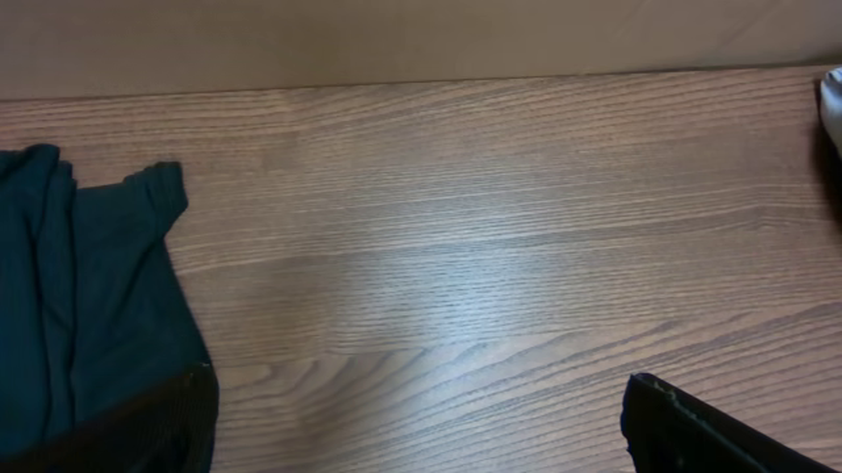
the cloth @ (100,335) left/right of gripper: left
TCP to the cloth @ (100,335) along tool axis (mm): 201
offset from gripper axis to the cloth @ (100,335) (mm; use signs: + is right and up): -260, -150
